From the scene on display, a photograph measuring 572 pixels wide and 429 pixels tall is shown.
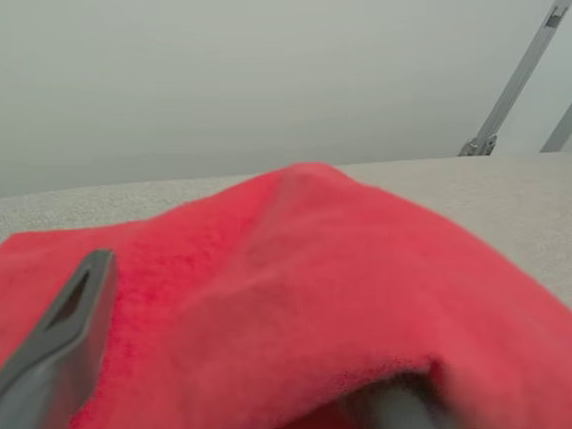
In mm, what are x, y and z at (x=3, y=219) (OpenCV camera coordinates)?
(-173, 2, 280)

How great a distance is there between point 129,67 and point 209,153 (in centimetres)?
19.1

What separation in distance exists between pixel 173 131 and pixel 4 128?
21.6cm

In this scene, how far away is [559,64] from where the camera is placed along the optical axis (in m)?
1.044

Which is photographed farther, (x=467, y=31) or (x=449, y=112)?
(x=449, y=112)

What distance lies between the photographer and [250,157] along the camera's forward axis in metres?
0.778

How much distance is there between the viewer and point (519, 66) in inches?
42.25

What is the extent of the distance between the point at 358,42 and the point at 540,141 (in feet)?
1.833

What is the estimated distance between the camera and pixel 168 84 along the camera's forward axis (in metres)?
0.609

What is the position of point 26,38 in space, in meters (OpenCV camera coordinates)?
(-0.265, -0.182, 0.476)

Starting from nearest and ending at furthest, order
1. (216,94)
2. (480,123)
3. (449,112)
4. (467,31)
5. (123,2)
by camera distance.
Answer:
(123,2), (216,94), (467,31), (449,112), (480,123)

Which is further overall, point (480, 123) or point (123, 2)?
point (480, 123)

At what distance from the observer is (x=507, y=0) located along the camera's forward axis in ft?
2.982

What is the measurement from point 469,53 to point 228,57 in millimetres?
515

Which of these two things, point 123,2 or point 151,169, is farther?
point 151,169

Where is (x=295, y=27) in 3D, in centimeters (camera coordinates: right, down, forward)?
(1.0, -25.0, 67.4)

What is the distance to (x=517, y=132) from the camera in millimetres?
1141

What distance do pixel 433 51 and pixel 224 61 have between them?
1.355 ft

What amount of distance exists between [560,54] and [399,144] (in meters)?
0.362

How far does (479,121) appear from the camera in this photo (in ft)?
3.678

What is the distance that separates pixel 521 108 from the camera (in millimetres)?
1120

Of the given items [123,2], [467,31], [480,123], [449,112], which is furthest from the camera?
[480,123]

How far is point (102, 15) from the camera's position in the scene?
1.673ft
